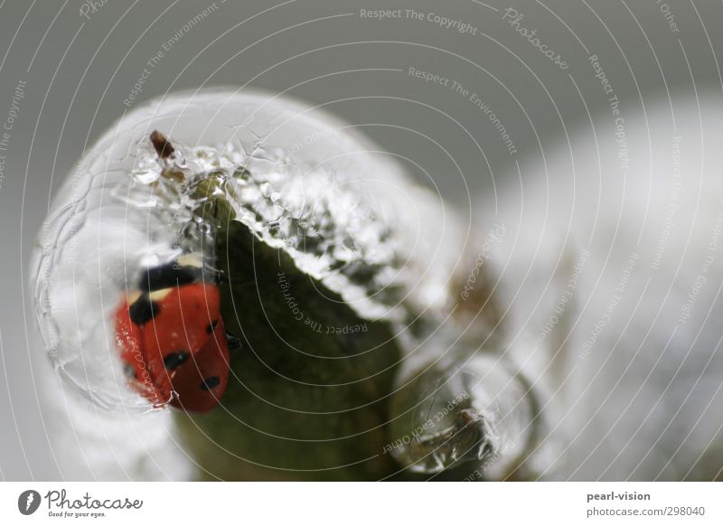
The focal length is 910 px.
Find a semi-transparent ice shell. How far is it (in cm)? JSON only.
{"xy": [273, 201], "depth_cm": 4.1}
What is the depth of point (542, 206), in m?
0.051
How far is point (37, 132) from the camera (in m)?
0.049
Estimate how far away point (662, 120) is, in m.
0.051
